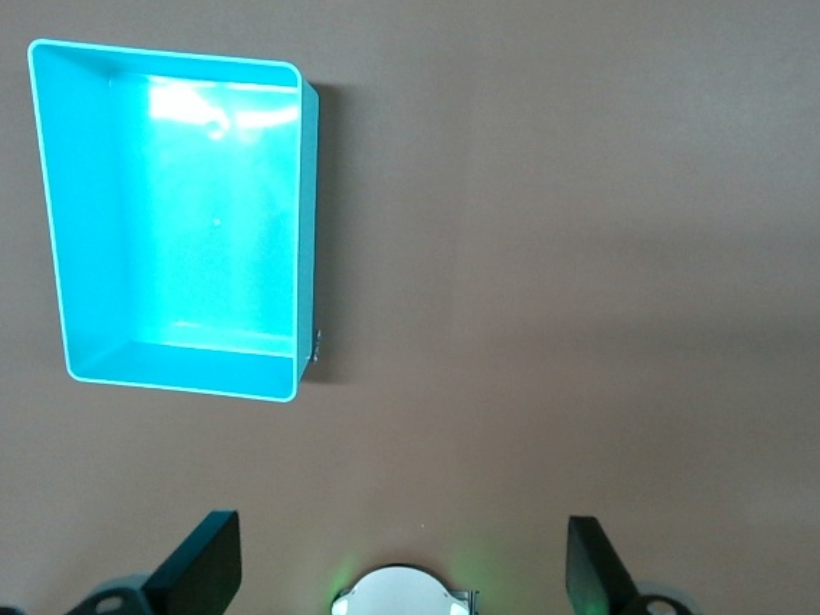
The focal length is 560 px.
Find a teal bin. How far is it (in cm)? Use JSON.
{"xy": [178, 157], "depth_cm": 59.9}
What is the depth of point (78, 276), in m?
0.568
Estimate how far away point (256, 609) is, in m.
0.783
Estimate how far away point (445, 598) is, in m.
0.750
